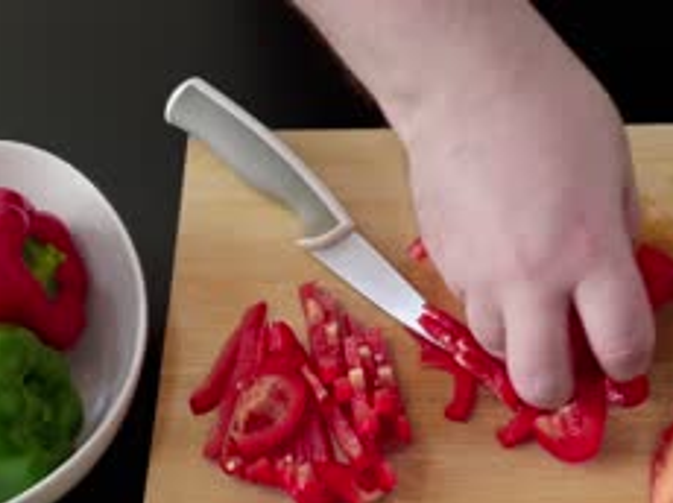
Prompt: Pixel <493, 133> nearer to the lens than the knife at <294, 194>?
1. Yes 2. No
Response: 1.

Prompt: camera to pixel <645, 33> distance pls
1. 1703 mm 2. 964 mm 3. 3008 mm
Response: 2.

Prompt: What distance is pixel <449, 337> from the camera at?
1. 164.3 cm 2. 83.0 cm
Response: 2.

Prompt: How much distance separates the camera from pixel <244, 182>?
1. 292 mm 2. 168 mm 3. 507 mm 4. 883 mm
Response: 4.

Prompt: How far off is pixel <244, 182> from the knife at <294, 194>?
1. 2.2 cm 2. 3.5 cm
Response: 2.

